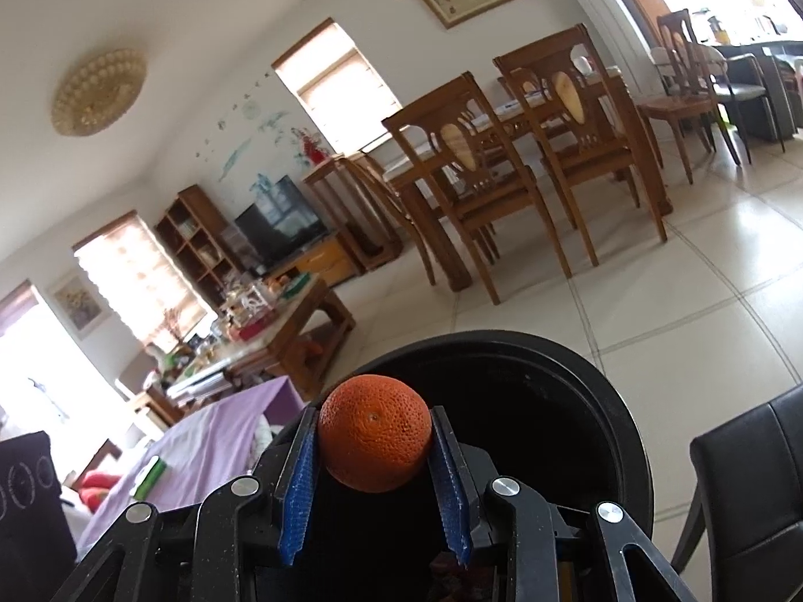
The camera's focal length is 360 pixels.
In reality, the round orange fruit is 1.4 inches wide.
